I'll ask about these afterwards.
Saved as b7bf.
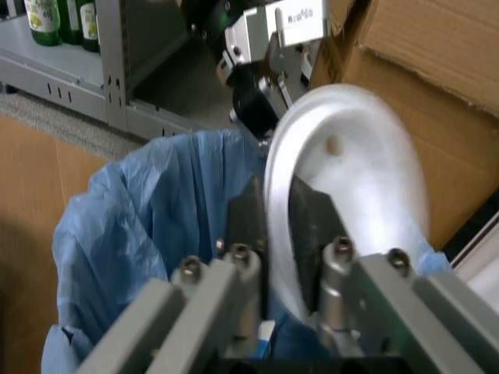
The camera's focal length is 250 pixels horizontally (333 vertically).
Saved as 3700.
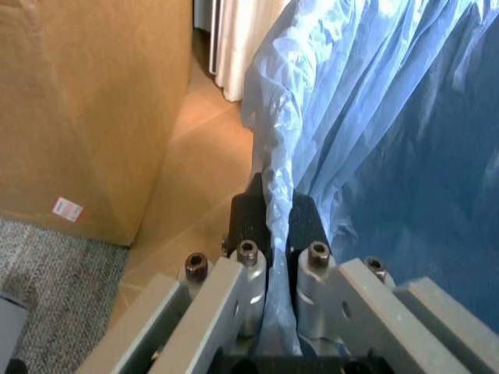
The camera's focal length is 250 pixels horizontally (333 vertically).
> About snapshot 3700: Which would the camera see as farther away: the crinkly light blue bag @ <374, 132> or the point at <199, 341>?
crinkly light blue bag @ <374, 132>
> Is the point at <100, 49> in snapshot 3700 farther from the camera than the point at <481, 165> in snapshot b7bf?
no
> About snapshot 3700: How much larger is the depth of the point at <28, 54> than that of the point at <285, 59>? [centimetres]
8.4
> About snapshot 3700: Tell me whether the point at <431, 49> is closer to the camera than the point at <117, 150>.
yes
